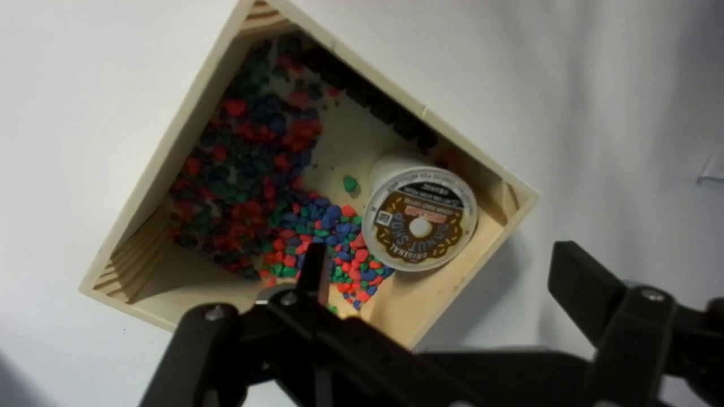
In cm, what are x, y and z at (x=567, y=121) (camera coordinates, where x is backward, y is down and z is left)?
(-22.2, -4.5, -10.8)

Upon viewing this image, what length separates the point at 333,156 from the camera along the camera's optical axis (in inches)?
8.38

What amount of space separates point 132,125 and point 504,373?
19.4 cm

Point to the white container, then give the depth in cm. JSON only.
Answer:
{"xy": [420, 220], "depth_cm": 17.8}

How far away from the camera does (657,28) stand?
20.8 cm

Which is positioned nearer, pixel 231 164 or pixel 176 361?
pixel 176 361

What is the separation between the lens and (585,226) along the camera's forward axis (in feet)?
0.812

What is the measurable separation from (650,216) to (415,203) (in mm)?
169

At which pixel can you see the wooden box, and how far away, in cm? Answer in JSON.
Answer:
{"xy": [164, 146], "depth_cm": 14.8}

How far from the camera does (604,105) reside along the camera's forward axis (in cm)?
22.1

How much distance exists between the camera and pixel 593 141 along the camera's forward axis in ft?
0.747

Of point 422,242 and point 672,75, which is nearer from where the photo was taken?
point 422,242

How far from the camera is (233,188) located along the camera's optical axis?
0.694 ft

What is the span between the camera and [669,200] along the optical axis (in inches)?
9.73

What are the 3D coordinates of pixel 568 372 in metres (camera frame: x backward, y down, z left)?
(-0.089, 0.036, -0.044)

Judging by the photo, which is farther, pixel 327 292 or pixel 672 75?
pixel 672 75

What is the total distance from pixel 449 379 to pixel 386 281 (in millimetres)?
163

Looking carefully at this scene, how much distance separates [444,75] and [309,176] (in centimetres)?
8.5

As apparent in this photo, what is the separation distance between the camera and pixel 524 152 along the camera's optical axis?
0.225 m
